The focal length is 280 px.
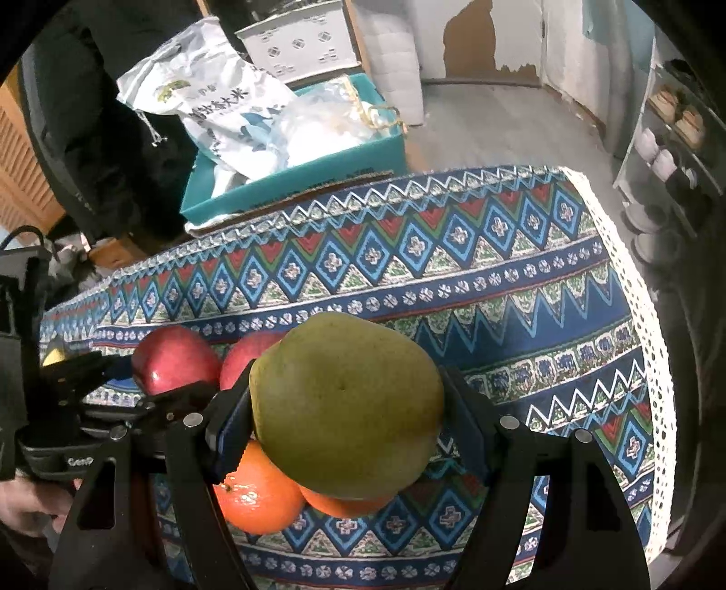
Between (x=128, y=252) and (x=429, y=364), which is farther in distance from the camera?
(x=128, y=252)

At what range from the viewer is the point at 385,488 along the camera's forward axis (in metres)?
0.081

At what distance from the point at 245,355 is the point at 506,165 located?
0.886 ft

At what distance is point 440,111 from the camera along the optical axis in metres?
0.946

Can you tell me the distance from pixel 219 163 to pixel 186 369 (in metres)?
0.394

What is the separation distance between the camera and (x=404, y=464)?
3.21 inches

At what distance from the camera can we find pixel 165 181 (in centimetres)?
49.3

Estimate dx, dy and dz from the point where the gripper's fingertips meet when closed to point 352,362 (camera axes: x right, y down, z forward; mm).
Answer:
(-1, -15, -45)

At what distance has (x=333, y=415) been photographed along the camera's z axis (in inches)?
3.07

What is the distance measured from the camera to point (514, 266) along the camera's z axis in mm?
193

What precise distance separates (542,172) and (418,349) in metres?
0.225

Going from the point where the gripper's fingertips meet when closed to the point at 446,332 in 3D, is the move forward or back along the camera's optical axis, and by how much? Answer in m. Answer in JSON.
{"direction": "forward", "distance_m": 0.063}

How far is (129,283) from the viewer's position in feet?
0.902

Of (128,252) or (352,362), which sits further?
(128,252)

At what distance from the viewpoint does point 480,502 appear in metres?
0.131

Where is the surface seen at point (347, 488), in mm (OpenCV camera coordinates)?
(-1, 66, 79)

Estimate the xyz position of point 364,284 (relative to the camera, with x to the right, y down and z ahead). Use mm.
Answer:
(10, -7, 223)

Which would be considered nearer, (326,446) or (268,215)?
(326,446)

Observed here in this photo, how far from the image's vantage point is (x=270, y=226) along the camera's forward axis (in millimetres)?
249

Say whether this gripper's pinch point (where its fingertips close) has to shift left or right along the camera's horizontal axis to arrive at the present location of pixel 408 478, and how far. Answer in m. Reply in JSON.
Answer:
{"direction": "right", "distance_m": 0.020}

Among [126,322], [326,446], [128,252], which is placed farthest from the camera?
[128,252]

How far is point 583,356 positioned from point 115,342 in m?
0.458

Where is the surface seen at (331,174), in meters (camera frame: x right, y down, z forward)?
(-0.027, -0.161, 0.354)

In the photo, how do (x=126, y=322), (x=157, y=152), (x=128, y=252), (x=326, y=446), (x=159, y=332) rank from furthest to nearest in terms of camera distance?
1. (x=128, y=252)
2. (x=157, y=152)
3. (x=126, y=322)
4. (x=159, y=332)
5. (x=326, y=446)

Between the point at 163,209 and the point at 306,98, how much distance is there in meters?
0.480

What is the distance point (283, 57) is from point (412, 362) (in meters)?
0.616

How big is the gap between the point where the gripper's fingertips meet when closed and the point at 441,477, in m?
0.104
